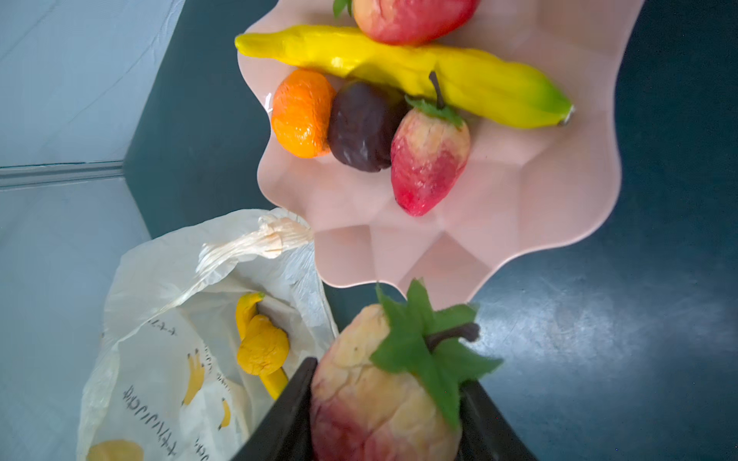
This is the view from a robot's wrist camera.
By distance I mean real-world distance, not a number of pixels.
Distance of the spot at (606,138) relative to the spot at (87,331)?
86.4 cm
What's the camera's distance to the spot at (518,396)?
21.6 cm
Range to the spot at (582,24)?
11.0 cm
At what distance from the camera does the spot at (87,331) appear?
54.3 cm
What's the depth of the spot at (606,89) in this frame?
10.5 cm
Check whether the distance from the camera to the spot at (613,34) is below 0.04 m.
nope
